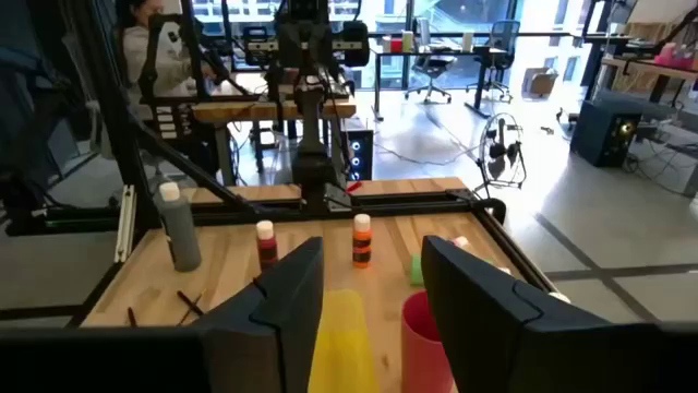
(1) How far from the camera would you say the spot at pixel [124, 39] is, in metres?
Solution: 1.623 m
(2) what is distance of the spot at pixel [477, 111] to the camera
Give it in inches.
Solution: 175.6 in
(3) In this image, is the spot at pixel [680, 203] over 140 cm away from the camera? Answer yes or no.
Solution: yes
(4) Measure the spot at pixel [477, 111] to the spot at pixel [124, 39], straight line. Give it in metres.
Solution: 3.905 m
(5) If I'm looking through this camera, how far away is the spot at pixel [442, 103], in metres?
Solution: 4.852 m
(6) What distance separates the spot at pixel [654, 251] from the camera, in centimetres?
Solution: 202.6 cm
